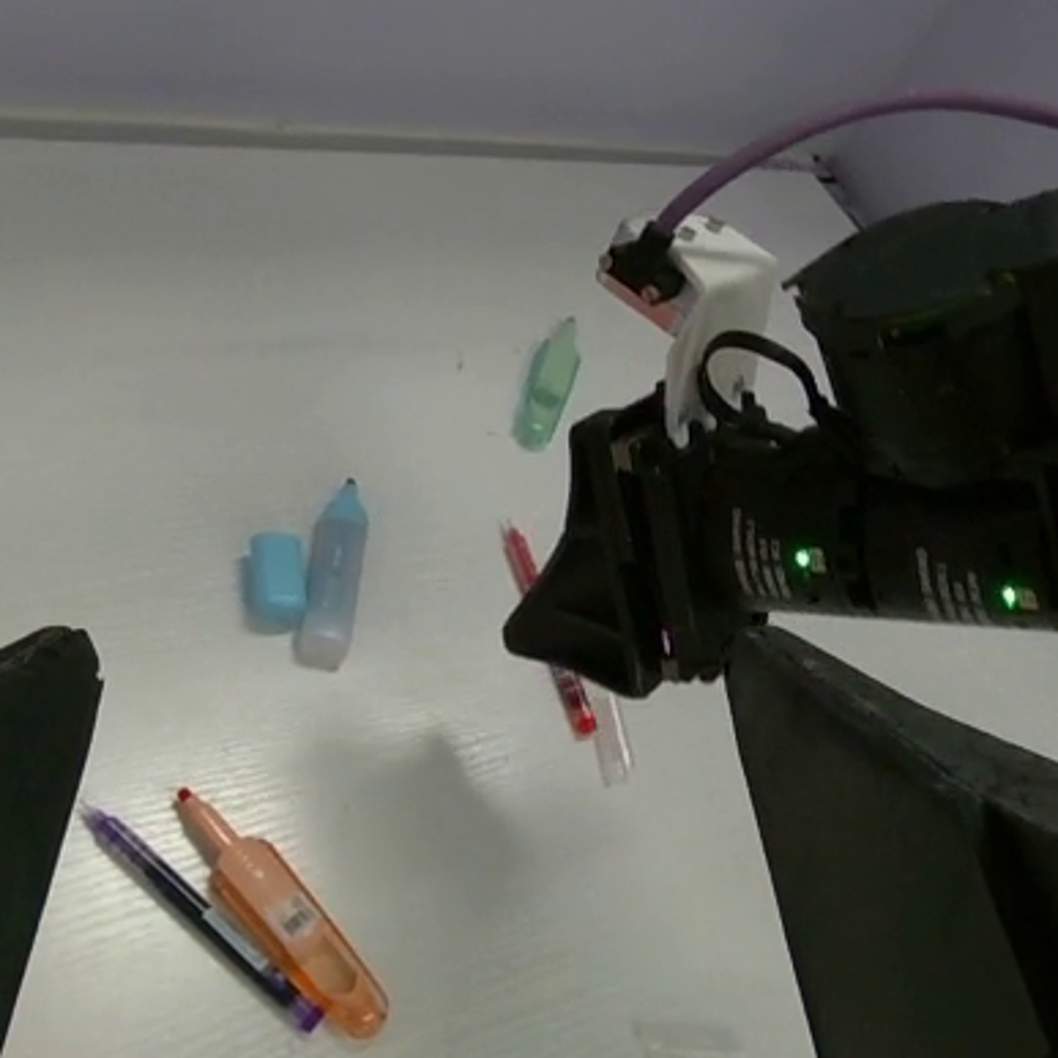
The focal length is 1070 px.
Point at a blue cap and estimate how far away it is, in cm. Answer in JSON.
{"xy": [274, 553], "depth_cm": 48.8}
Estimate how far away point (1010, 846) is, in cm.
7.7
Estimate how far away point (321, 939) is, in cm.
40.2
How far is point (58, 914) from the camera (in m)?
0.384
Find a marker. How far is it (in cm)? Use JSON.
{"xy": [118, 840], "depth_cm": 40.1}
